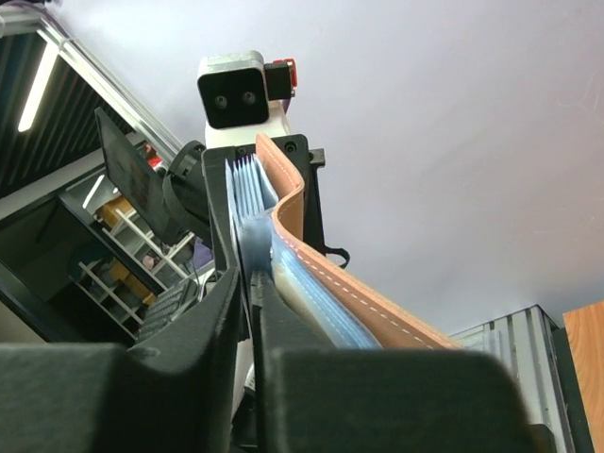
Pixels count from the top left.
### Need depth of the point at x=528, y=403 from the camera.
54.6 centimetres

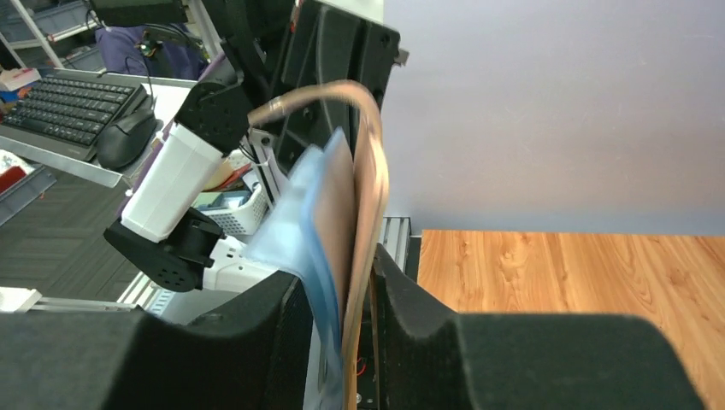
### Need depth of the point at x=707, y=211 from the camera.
67.1 centimetres

